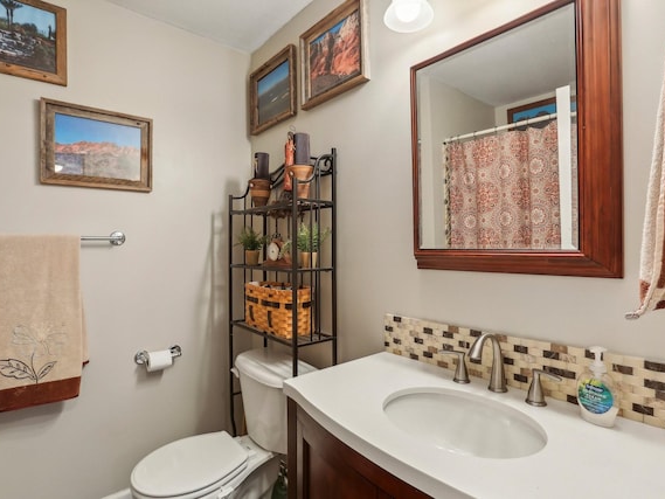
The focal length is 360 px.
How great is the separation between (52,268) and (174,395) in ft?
2.70

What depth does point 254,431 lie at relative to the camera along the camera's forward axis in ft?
5.09

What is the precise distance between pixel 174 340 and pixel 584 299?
1.75 m

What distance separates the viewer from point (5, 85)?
1465 mm

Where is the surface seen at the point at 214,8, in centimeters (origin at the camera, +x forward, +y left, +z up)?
(173, 56, 115)

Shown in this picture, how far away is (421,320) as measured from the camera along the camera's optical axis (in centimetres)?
119

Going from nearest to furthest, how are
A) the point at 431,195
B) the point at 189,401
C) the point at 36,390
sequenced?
the point at 431,195 → the point at 36,390 → the point at 189,401

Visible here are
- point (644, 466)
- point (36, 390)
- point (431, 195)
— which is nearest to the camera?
point (644, 466)

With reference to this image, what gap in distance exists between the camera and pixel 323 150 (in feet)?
5.32

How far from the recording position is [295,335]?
1.39 meters

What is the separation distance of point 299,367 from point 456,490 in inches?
41.0

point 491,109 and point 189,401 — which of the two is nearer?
point 491,109

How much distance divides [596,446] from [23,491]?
2.01 m

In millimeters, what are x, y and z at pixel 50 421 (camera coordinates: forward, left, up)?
(1531, 1173, -717)

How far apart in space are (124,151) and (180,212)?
366 millimetres

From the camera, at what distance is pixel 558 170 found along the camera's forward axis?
0.87 m

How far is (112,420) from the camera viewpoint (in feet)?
5.45

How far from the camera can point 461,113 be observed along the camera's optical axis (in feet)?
3.55

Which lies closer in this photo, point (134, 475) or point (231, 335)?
point (134, 475)

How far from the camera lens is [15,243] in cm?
141

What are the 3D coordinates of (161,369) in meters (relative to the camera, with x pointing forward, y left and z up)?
(1.80, 0.84, -0.59)

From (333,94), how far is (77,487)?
2.01 meters
